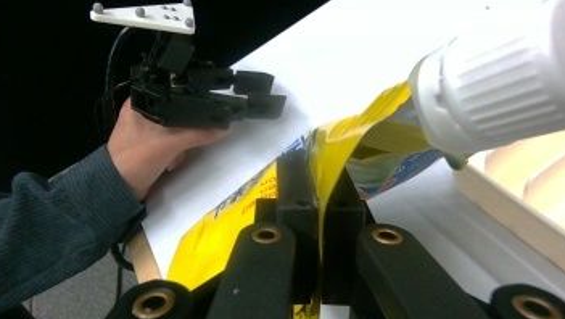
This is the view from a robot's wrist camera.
what is distance of the point at 351,297 to the camera

0.081 metres or so.

Which of the point at 211,87 and the point at 433,245 is the camera farther from?

The farther one is the point at 211,87.

Measure the point at 211,87 to the point at 359,76, straight line.

That's roughly 0.153 metres.

